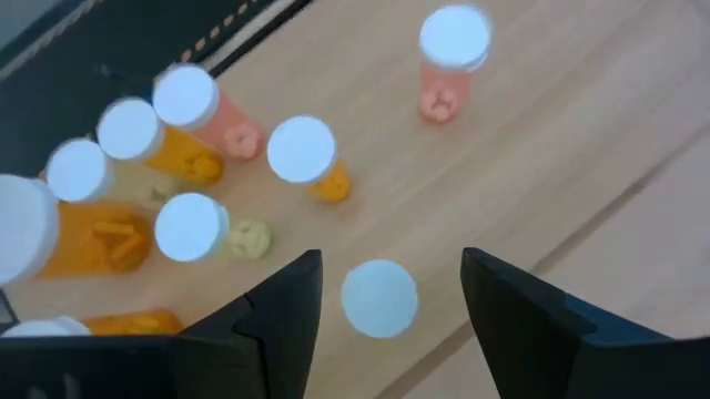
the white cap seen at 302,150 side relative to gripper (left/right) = Left.
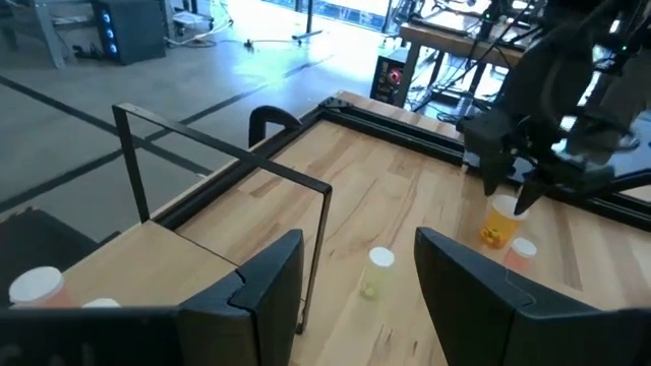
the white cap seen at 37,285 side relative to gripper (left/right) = Left.
